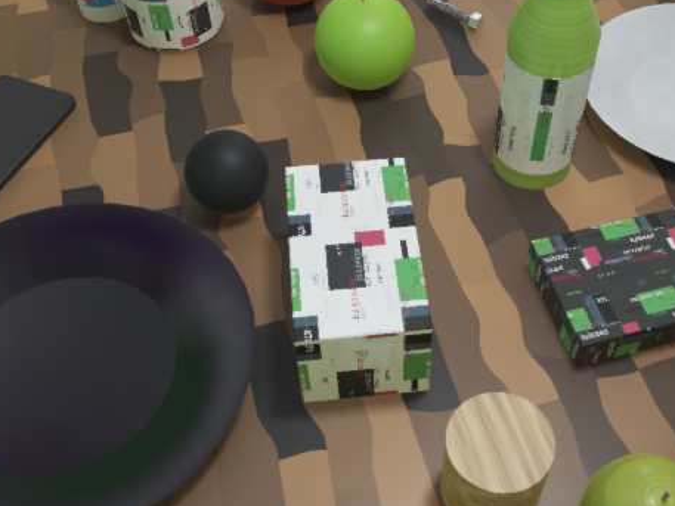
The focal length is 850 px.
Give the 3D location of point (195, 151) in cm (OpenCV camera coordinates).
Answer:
(-9.1, -6.6, 55.8)

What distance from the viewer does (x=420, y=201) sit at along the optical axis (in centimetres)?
58.9

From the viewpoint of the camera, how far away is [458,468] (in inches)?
16.05

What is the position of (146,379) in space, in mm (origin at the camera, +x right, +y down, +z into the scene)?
(-112, 75, 511)

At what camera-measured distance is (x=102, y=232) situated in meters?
0.569

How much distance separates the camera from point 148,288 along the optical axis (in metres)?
0.550

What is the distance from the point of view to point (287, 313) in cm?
53.9

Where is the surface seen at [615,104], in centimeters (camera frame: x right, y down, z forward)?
(20.6, -11.0, 62.3)

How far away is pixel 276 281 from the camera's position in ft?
1.819

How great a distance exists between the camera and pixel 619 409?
1.590ft

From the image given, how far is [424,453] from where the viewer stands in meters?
0.475

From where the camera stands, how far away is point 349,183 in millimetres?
511
